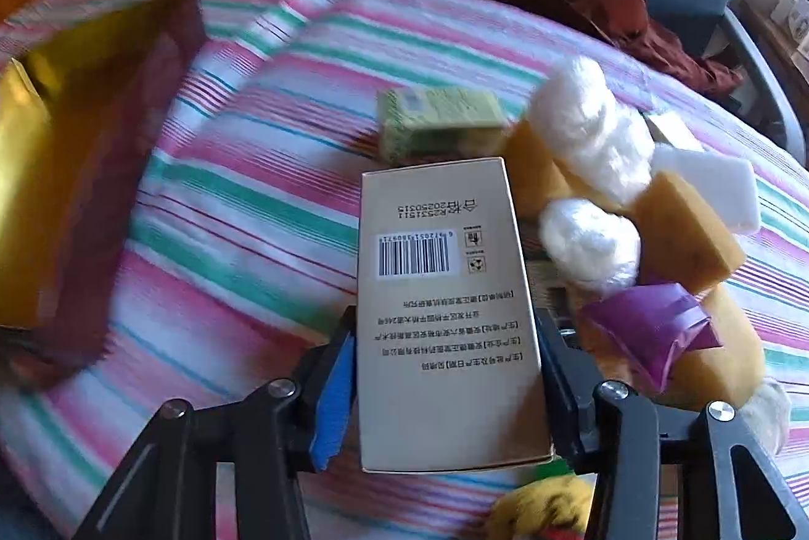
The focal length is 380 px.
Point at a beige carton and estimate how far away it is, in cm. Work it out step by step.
Location: (442, 278)
Edges: (356, 327), (532, 309)
Span in pixels = sqrt((532 - 356)**2 + (327 - 309)**2) = 177 px
Physical span ~ 5.1 cm
Distance = focal length * physical span / span in pixels = 380 * 5.1 / 177 = 10.9 cm
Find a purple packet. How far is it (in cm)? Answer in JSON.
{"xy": [658, 327], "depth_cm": 13.9}
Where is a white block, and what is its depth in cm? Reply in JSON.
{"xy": [713, 185], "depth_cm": 21.8}
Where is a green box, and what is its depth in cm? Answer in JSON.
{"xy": [442, 117], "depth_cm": 20.4}
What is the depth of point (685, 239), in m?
0.173
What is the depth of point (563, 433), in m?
0.075
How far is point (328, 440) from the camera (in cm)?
7.2
